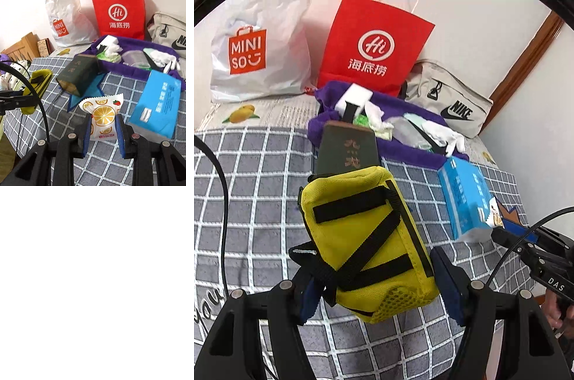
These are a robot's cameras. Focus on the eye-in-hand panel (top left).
- How far into the scene is the purple cloth bin at [135, 43], counting from the camera? A rough figure will do.
- 16 inches
- The dark green box at [77, 74] — real length? A rough figure will do.
- 5 inches
